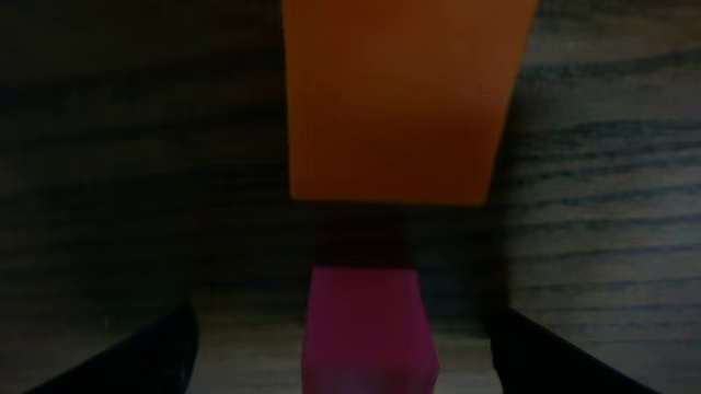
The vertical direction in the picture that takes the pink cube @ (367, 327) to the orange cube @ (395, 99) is up.
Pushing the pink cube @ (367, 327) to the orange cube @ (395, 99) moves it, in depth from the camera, closer
